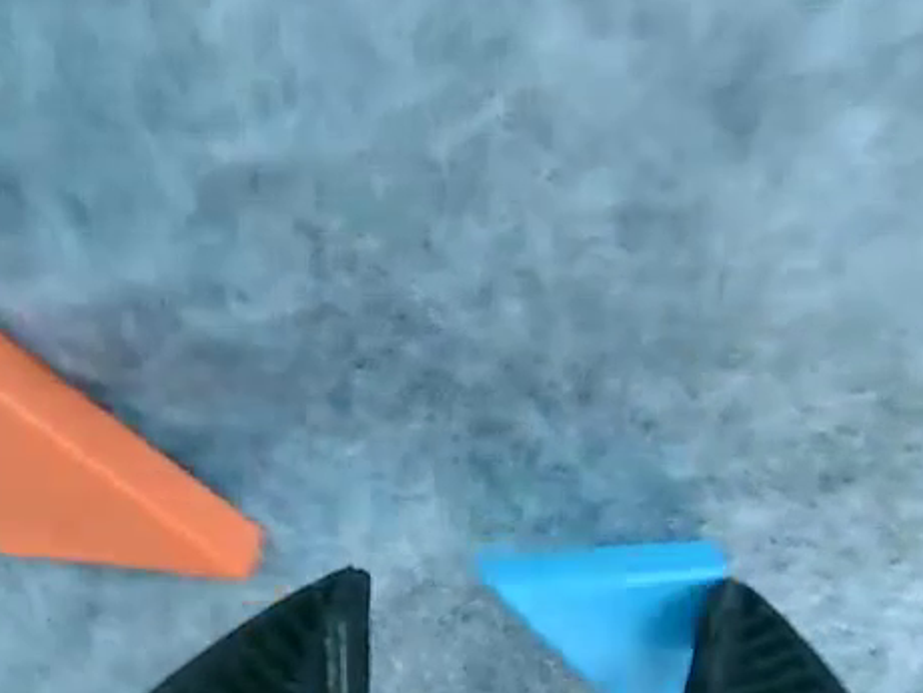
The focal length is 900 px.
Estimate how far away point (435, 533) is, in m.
0.124
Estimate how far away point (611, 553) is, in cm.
12.2
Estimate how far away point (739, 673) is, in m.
0.100
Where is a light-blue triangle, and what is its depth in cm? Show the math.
Pixel: (617, 609)
Edges: (571, 665), (694, 541)
Apparent size = sqrt((694 - 571)^2 + (665 - 541)^2) = 175 px
Real size ≈ 2.4 cm
Distance from the camera = focal length * real size / apparent size = 900 * 2.4 / 175 = 12.3 cm
